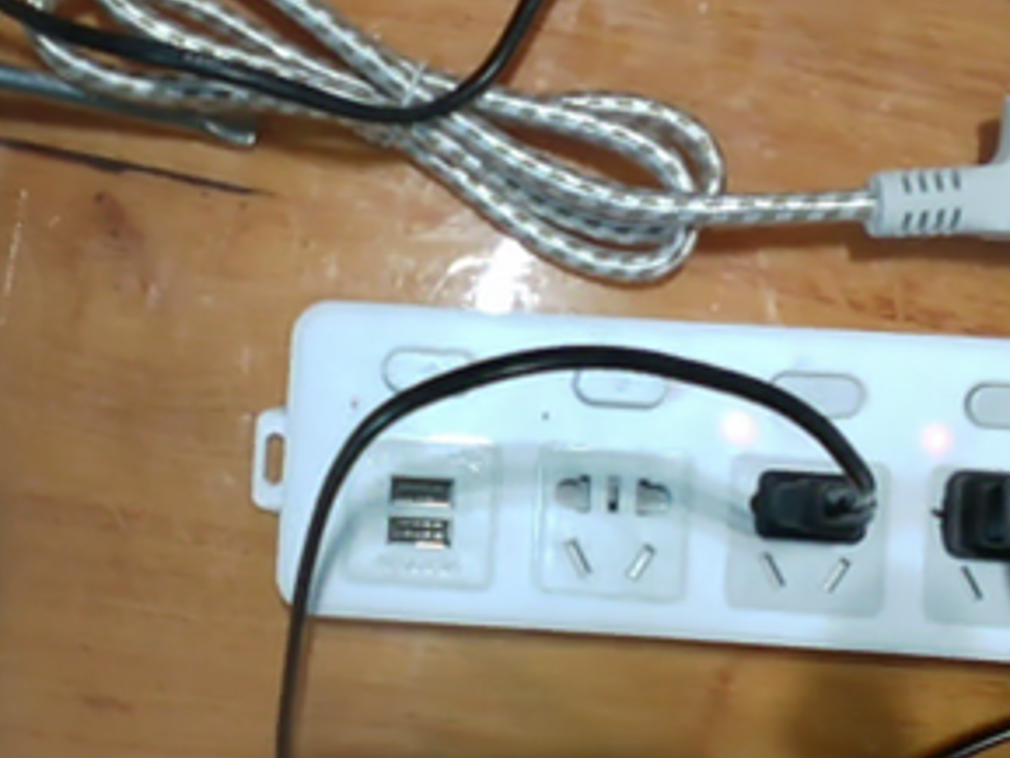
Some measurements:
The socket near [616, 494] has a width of 3.2 cm.
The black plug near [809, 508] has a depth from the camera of 32.1 cm.
